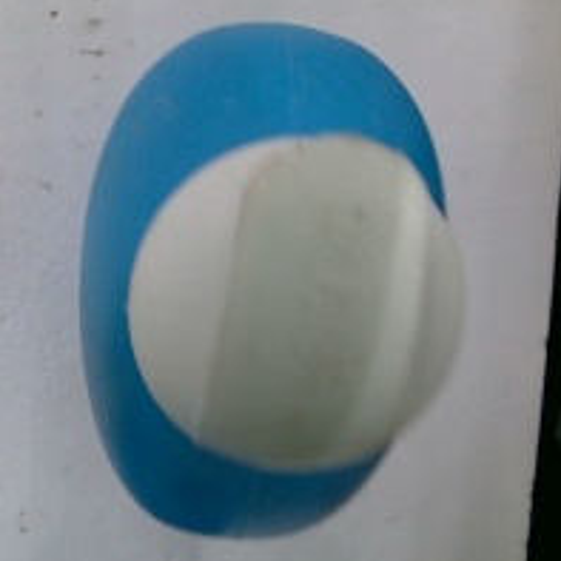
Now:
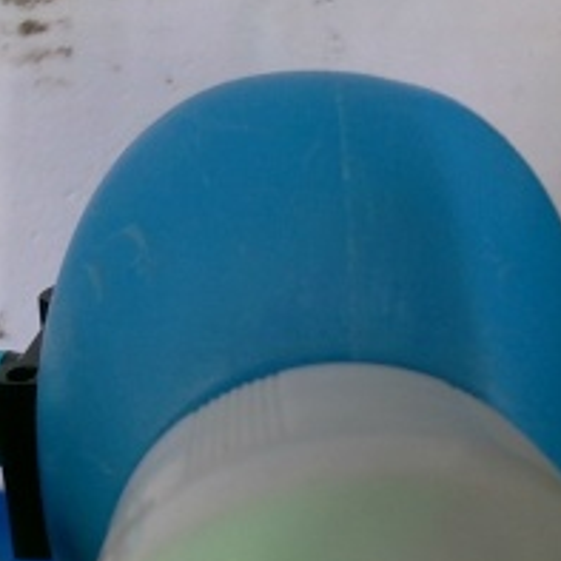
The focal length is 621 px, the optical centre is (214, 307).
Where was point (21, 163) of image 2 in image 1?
out of view
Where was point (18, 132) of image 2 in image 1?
out of view
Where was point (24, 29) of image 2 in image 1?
out of view
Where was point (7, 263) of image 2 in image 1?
out of view
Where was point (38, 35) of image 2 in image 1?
out of view
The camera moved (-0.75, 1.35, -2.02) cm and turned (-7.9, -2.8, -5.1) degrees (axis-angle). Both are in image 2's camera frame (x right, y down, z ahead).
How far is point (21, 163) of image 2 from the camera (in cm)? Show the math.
Same point in image 1: out of view, so can't triangulate
Depth by eye ≈ 26.7 cm
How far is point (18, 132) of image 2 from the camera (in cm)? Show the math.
Same point in image 1: out of view, so can't triangulate
Depth by eye ≈ 26.3 cm
